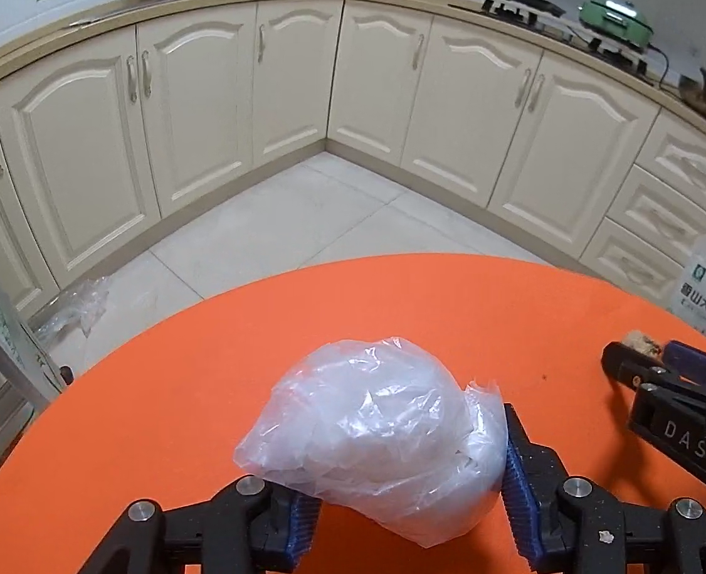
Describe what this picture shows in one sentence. A black gripper with blue pads has a crumpled whitish plastic bag between its jaws over a rounded orange tabletop, in a kitchen with cream cabinets and a pale tiled floor.
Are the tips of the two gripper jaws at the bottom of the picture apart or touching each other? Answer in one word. Apart
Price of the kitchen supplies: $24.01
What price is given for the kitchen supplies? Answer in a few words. $24.01
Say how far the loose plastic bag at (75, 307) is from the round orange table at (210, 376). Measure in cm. 117.3 cm
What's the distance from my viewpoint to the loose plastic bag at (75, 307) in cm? 101.0 cm
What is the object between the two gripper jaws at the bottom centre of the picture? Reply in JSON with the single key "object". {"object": "crumpled plastic bag"}
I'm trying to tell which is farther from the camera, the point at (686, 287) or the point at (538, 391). The point at (686, 287)
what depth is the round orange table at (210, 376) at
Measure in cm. 15.7 cm
